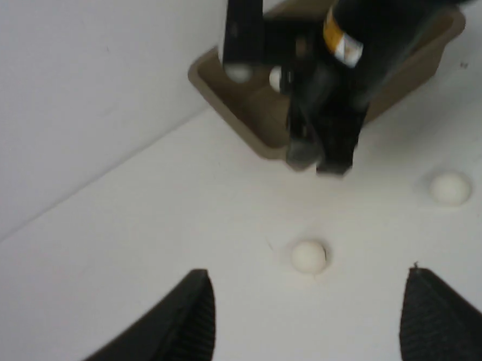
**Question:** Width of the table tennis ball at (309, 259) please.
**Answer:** 41 millimeters

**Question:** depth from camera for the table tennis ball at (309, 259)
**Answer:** 546 millimeters

